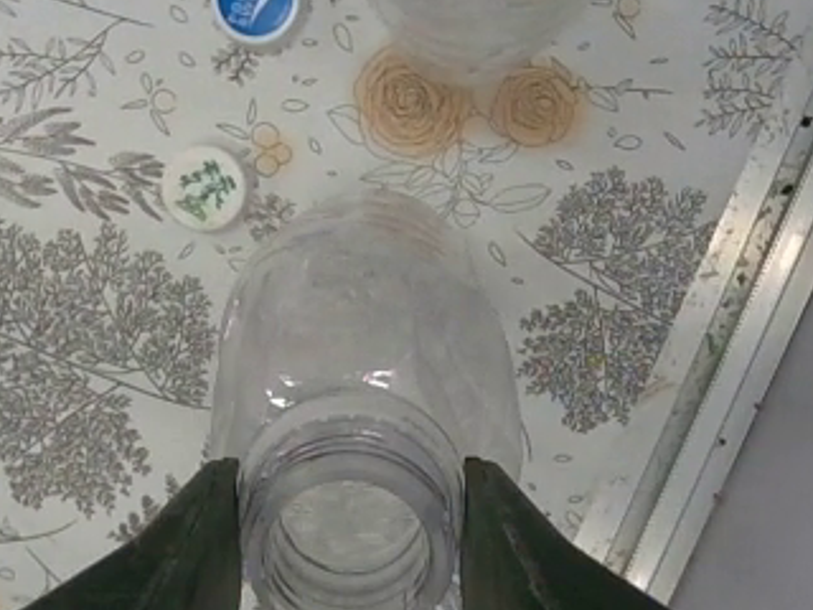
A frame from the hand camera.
### If the held bottle seen at 364,344 drifted to the left in the image, would it gain clearance from the loose white cap seen at 207,189?
no

### If the picture were flipped upside down, would the held bottle seen at 364,344 be below the loose white cap seen at 207,189?
no

### Moving the held bottle seen at 364,344 only sideways to close the gap with the loose white cap seen at 207,189, does it go right or left?
left

